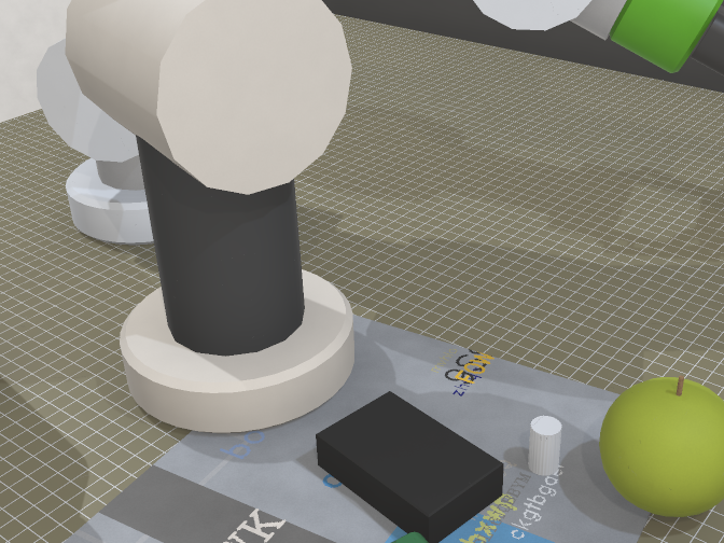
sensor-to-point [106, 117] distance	69 centimeters
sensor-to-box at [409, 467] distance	47 centimeters
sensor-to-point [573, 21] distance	63 centimeters
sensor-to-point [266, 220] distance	51 centimeters
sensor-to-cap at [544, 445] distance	48 centimeters
